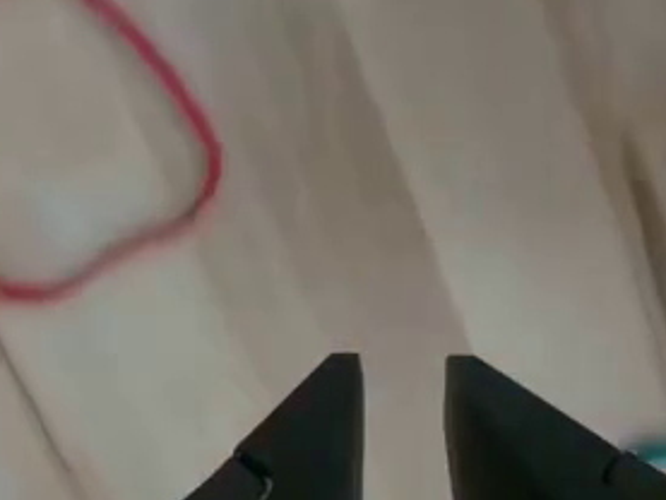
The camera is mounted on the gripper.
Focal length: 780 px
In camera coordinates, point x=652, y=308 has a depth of 146 millimetres.
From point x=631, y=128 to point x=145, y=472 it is 123 millimetres.
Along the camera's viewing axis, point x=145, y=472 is 172 millimetres out.
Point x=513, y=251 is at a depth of 146 millimetres.
